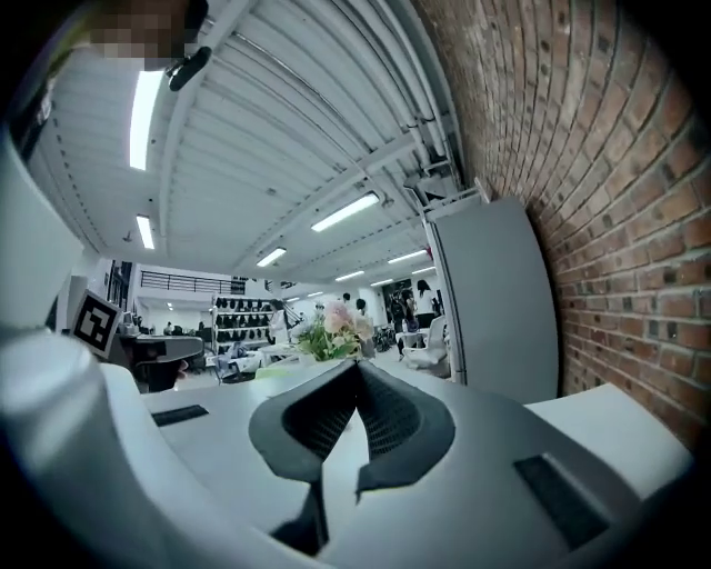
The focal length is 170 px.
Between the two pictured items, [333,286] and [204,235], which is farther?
[333,286]

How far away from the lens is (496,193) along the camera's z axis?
1046 millimetres

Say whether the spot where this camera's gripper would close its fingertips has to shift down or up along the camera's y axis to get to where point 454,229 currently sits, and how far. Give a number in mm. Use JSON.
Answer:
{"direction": "up", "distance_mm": 326}

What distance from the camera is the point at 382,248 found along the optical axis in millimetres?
4034

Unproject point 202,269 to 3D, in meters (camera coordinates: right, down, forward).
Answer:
(-3.899, -0.268, 3.377)

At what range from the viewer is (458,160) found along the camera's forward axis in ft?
5.503

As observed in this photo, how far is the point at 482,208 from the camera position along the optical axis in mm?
740

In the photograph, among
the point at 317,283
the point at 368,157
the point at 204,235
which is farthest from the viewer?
the point at 317,283

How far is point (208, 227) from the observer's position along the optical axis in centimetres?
251.5

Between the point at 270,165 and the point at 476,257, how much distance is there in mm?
2352

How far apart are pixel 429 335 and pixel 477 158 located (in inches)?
70.85

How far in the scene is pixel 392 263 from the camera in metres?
3.981

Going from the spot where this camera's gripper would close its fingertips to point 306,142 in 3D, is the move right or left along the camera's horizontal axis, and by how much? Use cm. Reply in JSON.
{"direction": "left", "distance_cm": 57.0}

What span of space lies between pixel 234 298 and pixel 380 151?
4485 mm

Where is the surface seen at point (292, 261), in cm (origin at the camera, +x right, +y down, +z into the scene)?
(-168.8, -47.9, 422.0)

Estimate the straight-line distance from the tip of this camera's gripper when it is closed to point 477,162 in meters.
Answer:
1.875

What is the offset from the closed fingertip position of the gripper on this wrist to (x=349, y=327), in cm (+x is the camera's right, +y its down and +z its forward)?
(-1.3, 5.9, 28.7)

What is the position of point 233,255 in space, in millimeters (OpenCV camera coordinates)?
(-3157, -640, 3732)

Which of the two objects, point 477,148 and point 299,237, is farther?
point 299,237

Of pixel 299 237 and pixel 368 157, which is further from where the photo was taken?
pixel 299 237

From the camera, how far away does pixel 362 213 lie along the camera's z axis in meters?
3.062

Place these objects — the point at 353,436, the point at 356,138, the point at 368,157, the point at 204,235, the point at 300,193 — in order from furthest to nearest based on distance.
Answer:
the point at 204,235
the point at 300,193
the point at 368,157
the point at 356,138
the point at 353,436

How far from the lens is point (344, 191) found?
7.926 ft

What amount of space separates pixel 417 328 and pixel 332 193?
2.350m

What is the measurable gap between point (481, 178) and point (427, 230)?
1049 millimetres

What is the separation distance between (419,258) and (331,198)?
7.946 ft

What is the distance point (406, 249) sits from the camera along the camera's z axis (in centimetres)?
388.7
